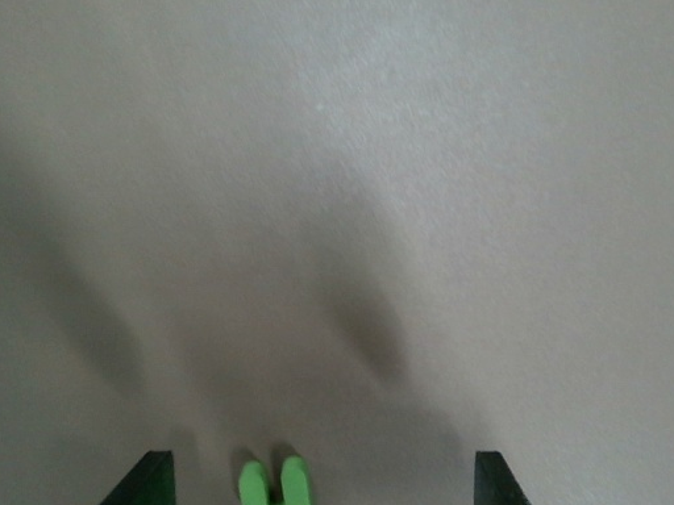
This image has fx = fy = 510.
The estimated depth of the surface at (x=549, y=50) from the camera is 16.6 centimeters.
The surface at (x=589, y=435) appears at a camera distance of 17.9 centimeters.
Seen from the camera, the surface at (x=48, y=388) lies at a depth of 17.7 centimeters.
